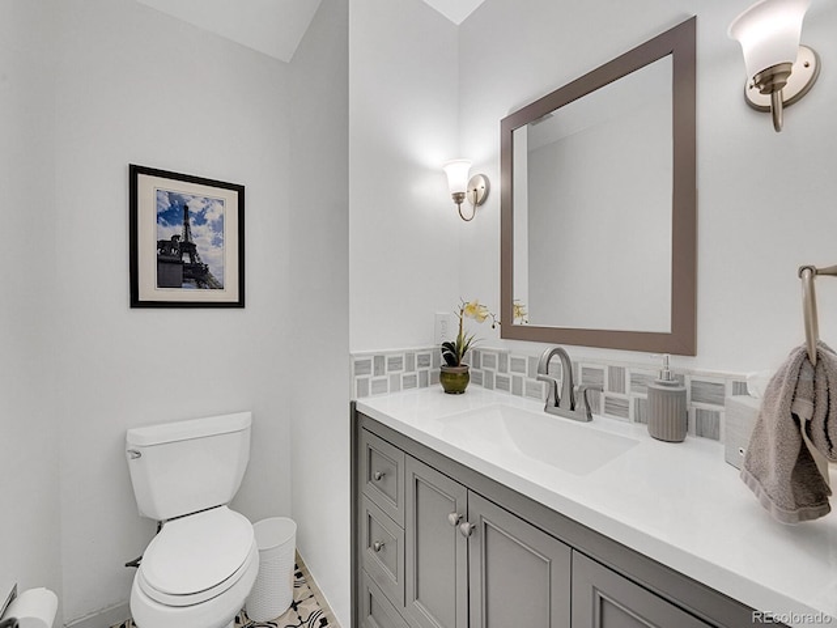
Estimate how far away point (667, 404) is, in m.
0.94
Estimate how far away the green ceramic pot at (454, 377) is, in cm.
145.6
